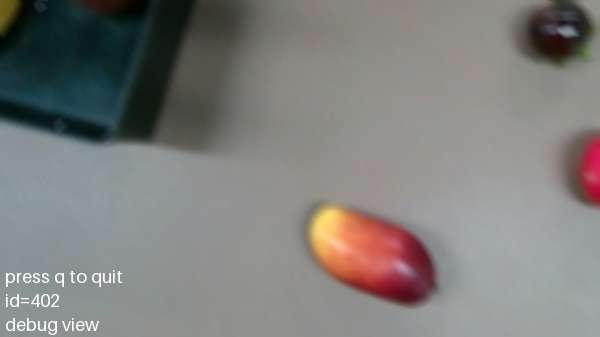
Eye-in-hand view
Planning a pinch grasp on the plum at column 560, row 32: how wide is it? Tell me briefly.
That'd be about 57 mm.
